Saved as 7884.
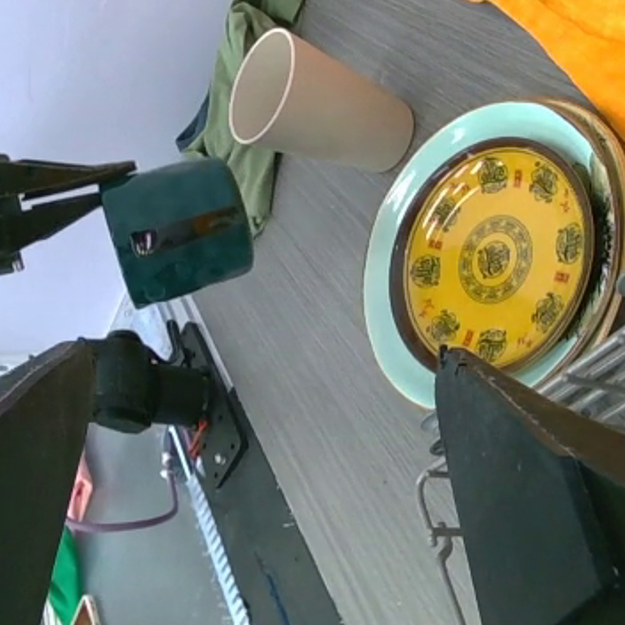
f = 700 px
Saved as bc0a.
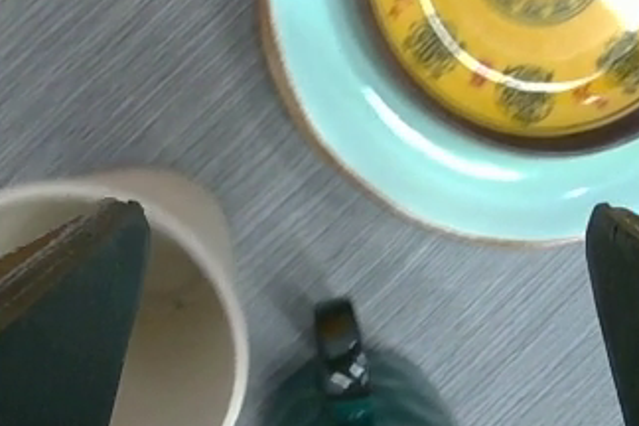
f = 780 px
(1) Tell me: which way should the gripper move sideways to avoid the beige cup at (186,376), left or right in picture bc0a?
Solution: right
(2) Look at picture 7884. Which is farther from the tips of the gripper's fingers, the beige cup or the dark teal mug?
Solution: beige cup
